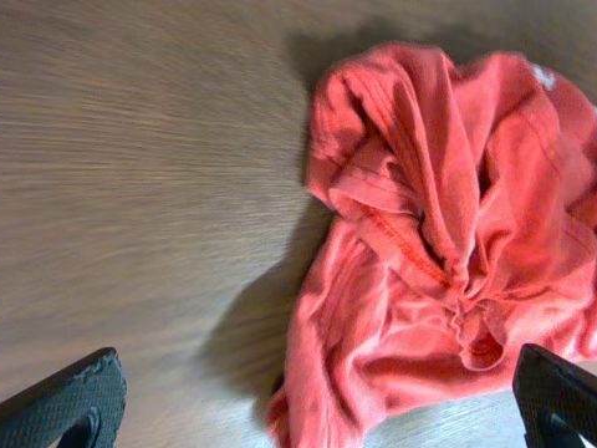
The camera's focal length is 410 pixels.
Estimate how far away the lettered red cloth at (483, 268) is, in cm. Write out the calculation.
True span: about 20.3 cm
Endpoints: (466, 395), (514, 55)
Apparent span = sqrt((514 - 466)^2 + (395 - 55)^2) = 343 px
Distance from the camera = focal length * true span / apparent span = 410 * 20.3 / 343 = 24.3 cm
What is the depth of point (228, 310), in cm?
18.2
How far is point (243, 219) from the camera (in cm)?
18.1
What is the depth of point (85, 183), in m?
0.147
